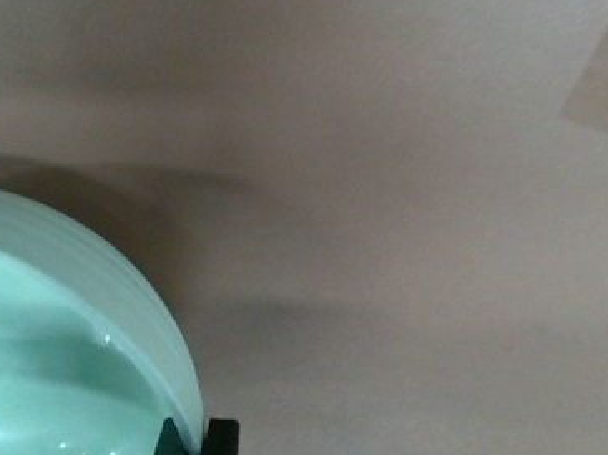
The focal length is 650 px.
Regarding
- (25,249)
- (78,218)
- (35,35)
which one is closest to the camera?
(25,249)

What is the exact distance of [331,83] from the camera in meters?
0.162

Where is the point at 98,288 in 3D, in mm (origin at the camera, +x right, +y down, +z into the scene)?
(-46, 13, 139)

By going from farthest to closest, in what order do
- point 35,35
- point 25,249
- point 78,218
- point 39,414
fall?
1. point 39,414
2. point 78,218
3. point 35,35
4. point 25,249

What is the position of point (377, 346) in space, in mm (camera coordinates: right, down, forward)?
(22, 36, 197)

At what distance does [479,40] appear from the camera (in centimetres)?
15.8

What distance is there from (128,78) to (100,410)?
0.104m

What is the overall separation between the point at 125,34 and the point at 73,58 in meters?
0.015

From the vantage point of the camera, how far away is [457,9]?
0.507ft

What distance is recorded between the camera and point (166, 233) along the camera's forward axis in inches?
7.08

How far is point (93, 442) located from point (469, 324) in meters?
0.121

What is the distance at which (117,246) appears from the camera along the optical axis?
181 millimetres

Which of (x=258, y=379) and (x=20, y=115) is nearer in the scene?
(x=20, y=115)

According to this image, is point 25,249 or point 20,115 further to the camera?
point 20,115

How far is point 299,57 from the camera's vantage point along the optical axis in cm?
15.9

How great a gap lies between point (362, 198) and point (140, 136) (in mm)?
62

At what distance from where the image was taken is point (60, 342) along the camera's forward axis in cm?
19.2

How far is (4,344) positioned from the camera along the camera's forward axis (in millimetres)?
192

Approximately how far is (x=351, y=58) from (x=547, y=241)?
0.244ft

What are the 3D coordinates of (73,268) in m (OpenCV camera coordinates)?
(-0.051, 0.009, 0.138)

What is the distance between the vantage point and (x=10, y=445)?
19.8 cm

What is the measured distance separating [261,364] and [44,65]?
0.354 feet

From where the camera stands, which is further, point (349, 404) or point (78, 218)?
point (349, 404)
